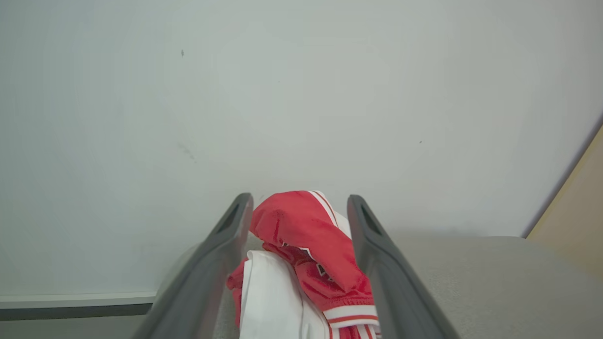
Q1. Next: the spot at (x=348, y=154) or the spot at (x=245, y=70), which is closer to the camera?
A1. The spot at (x=245, y=70)

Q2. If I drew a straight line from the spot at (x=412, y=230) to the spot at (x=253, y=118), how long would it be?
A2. 49.6 cm

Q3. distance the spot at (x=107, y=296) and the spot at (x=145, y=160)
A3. 34.5 cm

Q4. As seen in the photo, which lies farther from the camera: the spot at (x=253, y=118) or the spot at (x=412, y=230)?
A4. The spot at (x=412, y=230)

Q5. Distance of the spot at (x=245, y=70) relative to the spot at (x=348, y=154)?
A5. 24.1 cm

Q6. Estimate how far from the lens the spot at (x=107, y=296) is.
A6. 49.9 cm

